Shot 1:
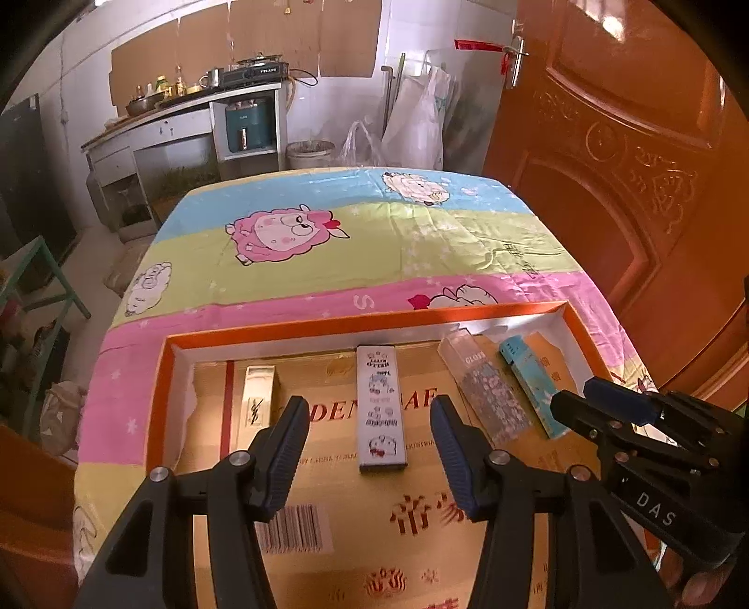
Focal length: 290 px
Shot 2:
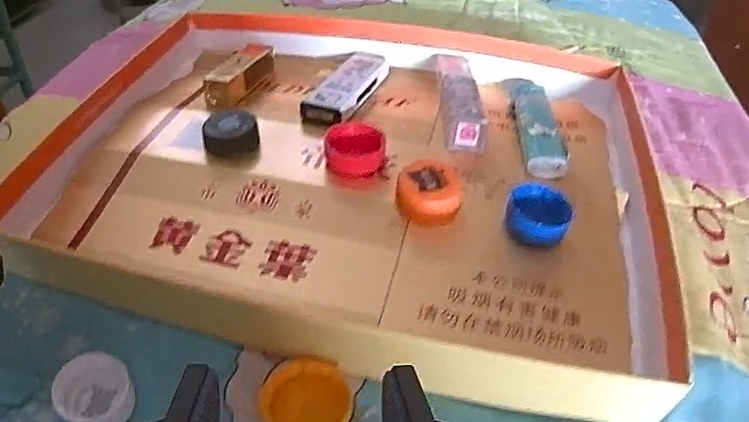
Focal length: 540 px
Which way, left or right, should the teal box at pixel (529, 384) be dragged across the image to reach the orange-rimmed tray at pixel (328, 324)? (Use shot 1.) left
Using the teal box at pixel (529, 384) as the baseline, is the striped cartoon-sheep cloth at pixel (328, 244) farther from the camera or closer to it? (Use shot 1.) farther
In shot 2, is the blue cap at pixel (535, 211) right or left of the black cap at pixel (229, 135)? right
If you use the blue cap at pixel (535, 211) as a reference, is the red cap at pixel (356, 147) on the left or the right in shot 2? left
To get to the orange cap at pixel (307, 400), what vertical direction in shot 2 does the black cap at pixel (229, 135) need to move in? down
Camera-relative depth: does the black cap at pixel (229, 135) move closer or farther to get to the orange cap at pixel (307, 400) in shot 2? closer
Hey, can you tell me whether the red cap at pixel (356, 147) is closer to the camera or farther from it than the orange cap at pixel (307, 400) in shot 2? farther
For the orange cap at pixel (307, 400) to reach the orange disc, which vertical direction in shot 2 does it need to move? up
